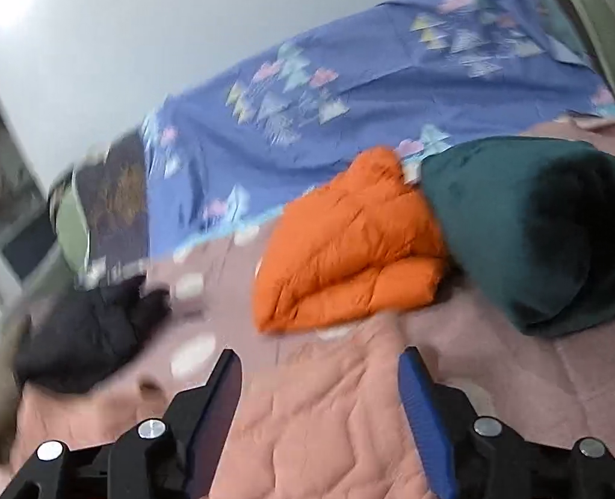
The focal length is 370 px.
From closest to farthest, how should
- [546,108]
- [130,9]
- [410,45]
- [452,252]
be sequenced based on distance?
1. [452,252]
2. [546,108]
3. [410,45]
4. [130,9]

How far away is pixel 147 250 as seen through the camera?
3.962ft

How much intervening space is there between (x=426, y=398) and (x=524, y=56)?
1050 mm

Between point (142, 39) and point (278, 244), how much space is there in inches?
48.36

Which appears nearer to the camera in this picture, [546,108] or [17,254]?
[546,108]

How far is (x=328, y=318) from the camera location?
1.236 ft

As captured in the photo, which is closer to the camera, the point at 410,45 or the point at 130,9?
the point at 410,45

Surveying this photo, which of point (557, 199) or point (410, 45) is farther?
point (410, 45)

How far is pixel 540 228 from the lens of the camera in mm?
205

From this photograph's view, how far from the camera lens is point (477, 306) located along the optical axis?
31.8 cm

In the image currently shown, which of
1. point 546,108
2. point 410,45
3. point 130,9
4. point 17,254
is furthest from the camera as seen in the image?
point 17,254

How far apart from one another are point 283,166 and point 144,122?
24.63 inches

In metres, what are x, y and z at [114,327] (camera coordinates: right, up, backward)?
(-0.304, -0.119, -0.518)

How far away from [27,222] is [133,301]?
324.9 cm

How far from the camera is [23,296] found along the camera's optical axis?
1.255 m

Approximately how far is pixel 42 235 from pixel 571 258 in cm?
376.6

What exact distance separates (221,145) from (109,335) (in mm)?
785

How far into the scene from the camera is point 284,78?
1036 millimetres

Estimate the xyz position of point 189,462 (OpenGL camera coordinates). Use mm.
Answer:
(-25, -44, -66)

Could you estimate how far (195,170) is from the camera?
116.7cm

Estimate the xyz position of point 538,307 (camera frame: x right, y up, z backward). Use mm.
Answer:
(162, -40, -222)

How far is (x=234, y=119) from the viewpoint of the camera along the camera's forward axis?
1.109 m

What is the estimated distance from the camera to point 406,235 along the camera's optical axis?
1.199 ft
